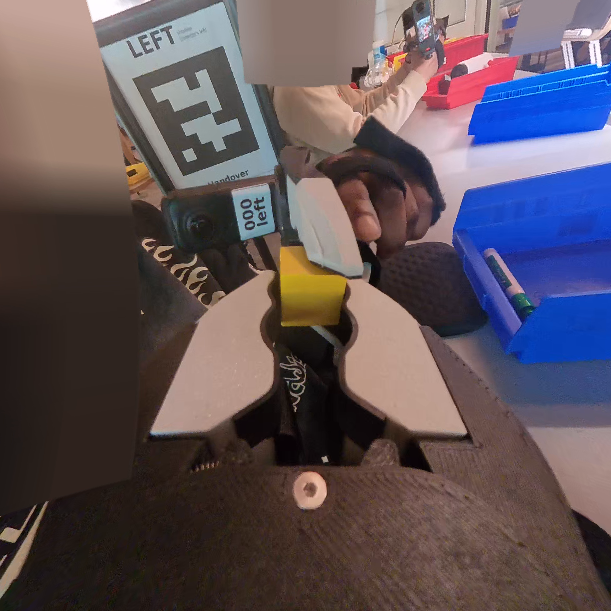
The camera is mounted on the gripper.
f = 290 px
Input: Find the distance between the spot at (293, 268) and the camera. Measure in m. Number only.
Output: 0.11
Input: Could you estimate how much farther the spot at (536, 146) is from the camera than the spot at (507, 250), in m? Number only.
Output: 0.27
Input: How far off is the spot at (547, 252) from whoever took this picture, in m? Number only.
Output: 0.38
